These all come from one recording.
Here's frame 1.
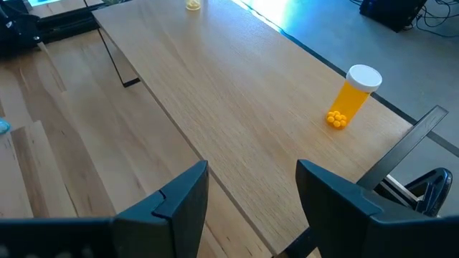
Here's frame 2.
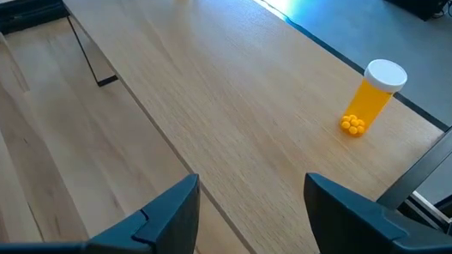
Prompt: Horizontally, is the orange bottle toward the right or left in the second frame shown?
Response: right

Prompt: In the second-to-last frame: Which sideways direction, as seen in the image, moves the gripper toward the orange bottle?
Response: right

